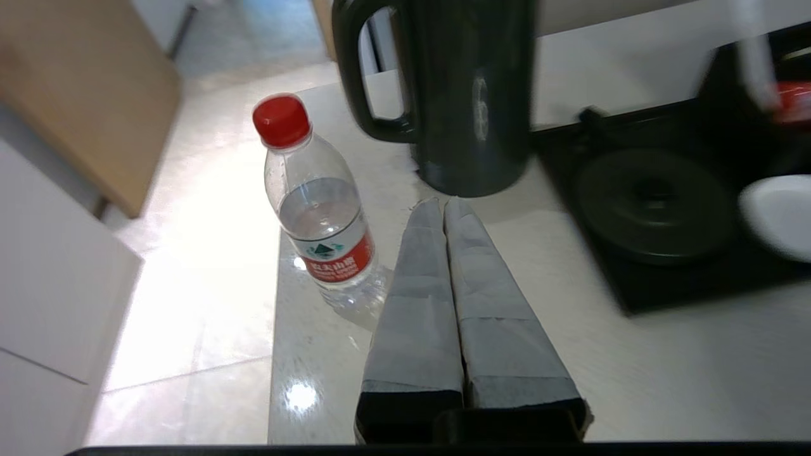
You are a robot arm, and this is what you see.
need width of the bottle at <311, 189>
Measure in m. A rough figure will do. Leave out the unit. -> 0.06
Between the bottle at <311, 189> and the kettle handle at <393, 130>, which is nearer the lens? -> bottle
